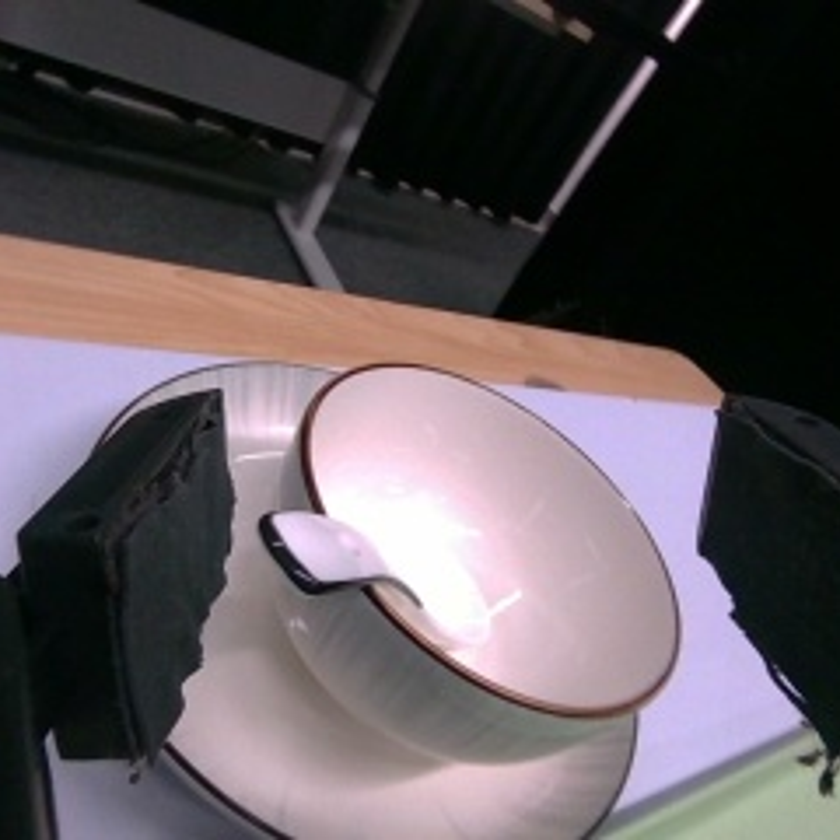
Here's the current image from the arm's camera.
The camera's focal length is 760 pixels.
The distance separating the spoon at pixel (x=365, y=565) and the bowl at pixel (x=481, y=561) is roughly 10.4 centimeters.
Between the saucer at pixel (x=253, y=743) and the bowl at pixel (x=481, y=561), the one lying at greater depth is the bowl.
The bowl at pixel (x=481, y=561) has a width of 10.1 centimeters.
